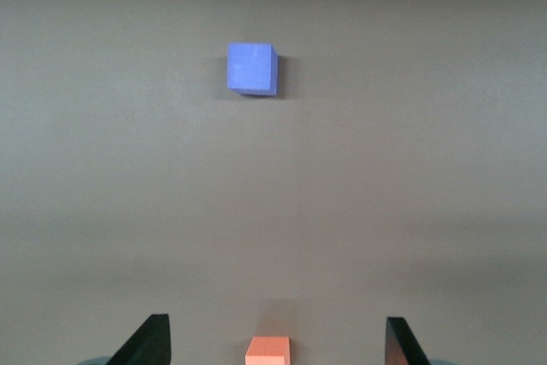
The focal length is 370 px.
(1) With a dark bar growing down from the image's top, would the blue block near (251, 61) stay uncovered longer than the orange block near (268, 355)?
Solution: no
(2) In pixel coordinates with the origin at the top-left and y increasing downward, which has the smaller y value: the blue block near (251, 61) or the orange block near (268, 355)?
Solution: the blue block
